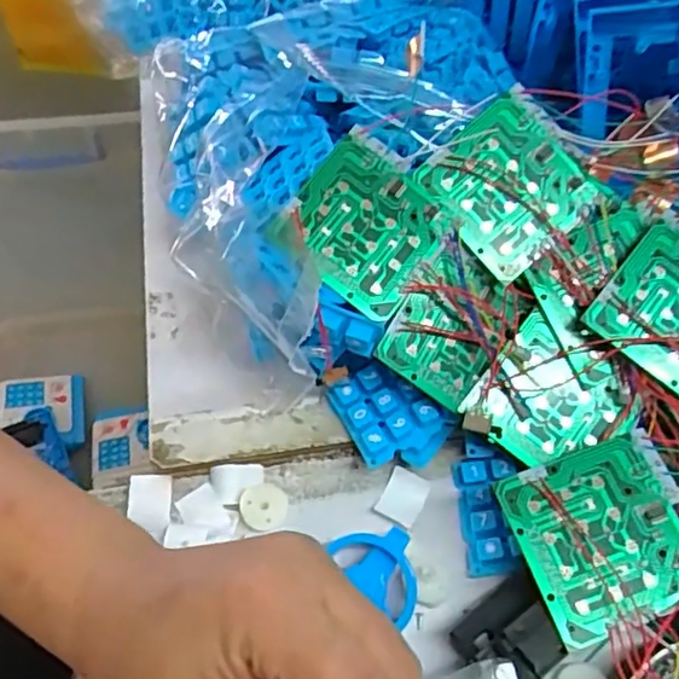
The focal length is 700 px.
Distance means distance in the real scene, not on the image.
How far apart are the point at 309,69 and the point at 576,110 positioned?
143 millimetres

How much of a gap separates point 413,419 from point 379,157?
0.131 meters

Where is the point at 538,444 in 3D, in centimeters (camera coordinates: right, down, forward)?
(9.5, 5.0, 33.2)

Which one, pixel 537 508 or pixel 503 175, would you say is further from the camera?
pixel 503 175

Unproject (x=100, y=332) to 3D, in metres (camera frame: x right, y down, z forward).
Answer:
(-0.429, -0.012, 1.251)

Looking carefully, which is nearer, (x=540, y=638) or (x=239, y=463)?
(x=540, y=638)

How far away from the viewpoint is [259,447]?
353mm

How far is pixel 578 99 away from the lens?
351 millimetres

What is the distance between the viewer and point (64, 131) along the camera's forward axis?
36.63 inches

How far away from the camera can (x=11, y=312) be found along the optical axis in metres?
1.236

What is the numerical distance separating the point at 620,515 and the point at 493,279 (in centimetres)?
12.3

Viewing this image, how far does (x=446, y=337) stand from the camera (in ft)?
1.105

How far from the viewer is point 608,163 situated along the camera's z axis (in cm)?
35.4

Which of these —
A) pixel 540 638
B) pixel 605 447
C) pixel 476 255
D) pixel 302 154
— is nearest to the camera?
pixel 540 638

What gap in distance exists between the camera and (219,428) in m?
0.355

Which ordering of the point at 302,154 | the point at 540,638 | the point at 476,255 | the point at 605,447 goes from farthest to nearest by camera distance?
1. the point at 302,154
2. the point at 476,255
3. the point at 605,447
4. the point at 540,638

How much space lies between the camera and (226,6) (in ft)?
1.617

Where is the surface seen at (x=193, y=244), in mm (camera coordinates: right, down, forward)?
(-79, -51, 376)

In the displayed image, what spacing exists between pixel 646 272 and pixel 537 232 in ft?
0.180

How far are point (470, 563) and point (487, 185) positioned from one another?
0.599 ft

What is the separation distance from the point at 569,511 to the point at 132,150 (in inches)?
36.89

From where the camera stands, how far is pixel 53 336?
1.257 metres

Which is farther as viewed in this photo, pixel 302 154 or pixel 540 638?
pixel 302 154
